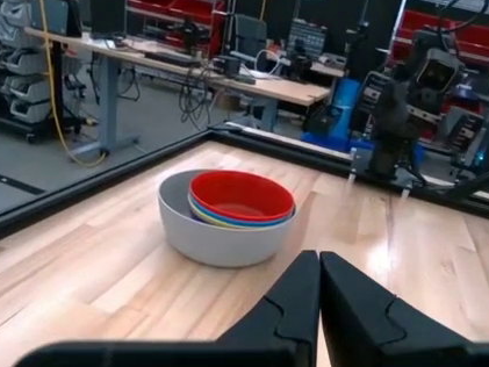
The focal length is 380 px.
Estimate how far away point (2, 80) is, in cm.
260.2
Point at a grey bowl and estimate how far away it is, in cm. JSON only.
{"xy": [224, 247], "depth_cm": 38.2}
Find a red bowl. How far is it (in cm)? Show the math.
Pixel: (237, 194)
Endpoints: (191, 187), (293, 204)
Size in pixels = √((293 - 191)² + (204 - 187)²) = 103 px
Physical size ≈ 11.7 cm
Distance = focal length · physical size / size in pixels = 380 · 11.7 / 103 = 43.2 cm
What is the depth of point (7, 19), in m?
2.344
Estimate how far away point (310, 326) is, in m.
0.064
